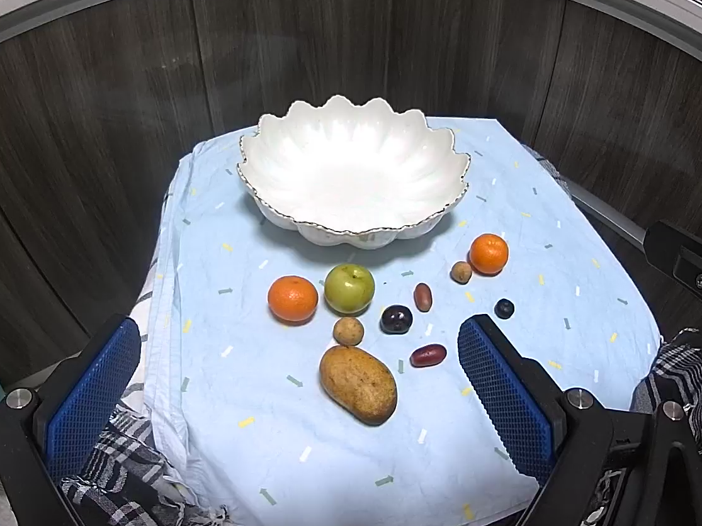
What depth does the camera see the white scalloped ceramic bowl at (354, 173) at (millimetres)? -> 526
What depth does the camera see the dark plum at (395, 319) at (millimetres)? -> 333
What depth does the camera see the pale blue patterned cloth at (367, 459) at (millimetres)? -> 250
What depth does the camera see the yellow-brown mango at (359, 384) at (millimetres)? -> 275
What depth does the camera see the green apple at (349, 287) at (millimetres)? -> 341
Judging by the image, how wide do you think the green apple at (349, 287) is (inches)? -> 1.8
